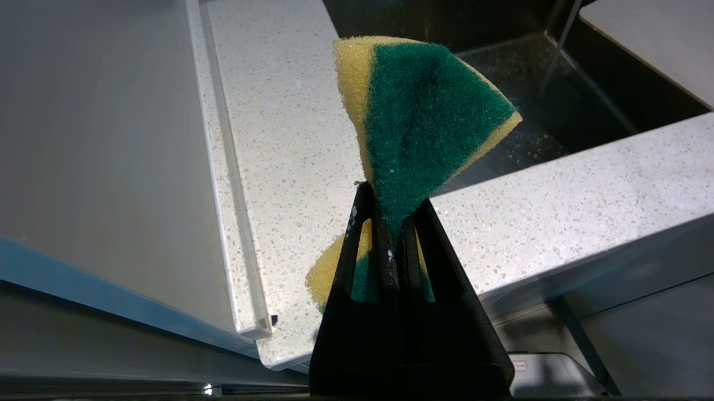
depth from camera for the surface at (536, 104)
Answer in a sentence.
The surface at (536, 104) has a depth from the camera of 680mm.

depth of the surface at (186, 227)
Answer in a sentence.
Along the camera's viewing axis, the surface at (186, 227) is 224mm out.

depth of the surface at (289, 244)
Answer in a sentence.
Relative to the camera, the surface at (289, 244) sits at a depth of 338mm.

Of the two, the surface at (481, 44) and the surface at (619, 179), which is closest to the camera? Answer in a sentence.
For the surface at (481, 44) versus the surface at (619, 179), closer to the camera is the surface at (619, 179).

I'd like the distance from the camera to the surface at (210, 45). Tell me briefly.
The depth of the surface at (210, 45) is 418mm.

Give me the range from the camera to the surface at (278, 213). Tell me briefly.
The surface at (278, 213) is at a depth of 351mm.

Give an estimate of the distance between the surface at (210, 45) and the surface at (619, 179). Answer in a sentence.
A string stretched from the surface at (210, 45) to the surface at (619, 179) would measure 467mm.

